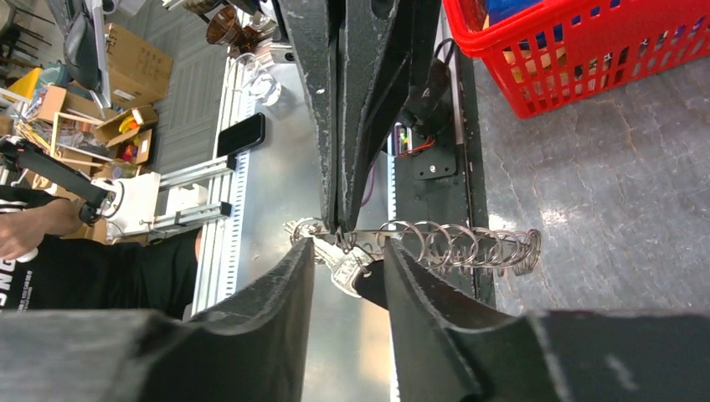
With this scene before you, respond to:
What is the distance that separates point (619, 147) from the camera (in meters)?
0.455

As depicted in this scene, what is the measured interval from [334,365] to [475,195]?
0.347 metres

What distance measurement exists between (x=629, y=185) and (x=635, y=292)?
0.129m

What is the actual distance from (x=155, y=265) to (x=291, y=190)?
49.9 cm

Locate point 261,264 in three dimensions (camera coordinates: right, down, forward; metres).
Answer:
(-0.181, 0.123, 0.712)

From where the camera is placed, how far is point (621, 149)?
45.3 cm

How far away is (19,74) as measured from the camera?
12.436 ft

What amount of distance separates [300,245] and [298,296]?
0.096ft

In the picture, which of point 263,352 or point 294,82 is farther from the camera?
point 294,82

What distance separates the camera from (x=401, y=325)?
0.101 meters

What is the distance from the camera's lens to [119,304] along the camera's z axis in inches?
36.51

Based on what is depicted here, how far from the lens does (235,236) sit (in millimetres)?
763

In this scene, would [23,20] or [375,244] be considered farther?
[23,20]

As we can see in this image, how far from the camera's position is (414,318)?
3.20 inches

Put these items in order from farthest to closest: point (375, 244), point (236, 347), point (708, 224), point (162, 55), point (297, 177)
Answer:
point (162, 55) → point (297, 177) → point (708, 224) → point (375, 244) → point (236, 347)

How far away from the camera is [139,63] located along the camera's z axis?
257.7 cm

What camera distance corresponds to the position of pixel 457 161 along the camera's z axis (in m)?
0.557

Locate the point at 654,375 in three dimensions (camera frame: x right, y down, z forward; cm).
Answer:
(2.6, 1.5, 3.0)

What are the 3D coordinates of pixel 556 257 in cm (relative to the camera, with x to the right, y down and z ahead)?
(25.9, 7.1, 45.8)

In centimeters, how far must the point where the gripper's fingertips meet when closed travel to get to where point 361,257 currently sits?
1.2

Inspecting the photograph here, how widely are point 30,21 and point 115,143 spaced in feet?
10.100

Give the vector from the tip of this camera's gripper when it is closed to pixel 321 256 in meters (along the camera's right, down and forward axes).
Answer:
(-0.012, 0.007, 0.013)

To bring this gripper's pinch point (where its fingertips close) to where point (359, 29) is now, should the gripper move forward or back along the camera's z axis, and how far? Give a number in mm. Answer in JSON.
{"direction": "back", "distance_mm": 32}

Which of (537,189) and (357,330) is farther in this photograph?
(357,330)

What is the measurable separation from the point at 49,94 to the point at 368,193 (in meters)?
2.962

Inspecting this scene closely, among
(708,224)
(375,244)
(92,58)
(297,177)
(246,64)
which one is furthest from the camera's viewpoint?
(246,64)

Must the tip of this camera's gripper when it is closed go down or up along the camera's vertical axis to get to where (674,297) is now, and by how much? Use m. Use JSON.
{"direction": "down", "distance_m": 0.088}
